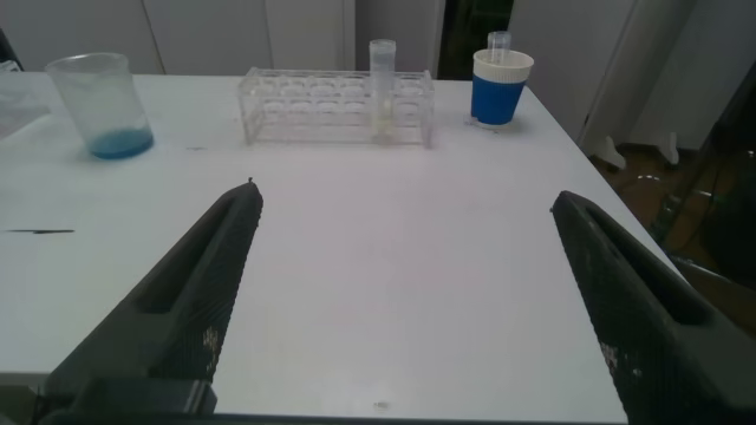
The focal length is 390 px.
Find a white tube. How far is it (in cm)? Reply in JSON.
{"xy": [383, 87], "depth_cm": 47.1}
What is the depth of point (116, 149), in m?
0.452
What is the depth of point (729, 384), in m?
0.063
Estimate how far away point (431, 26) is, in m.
1.148
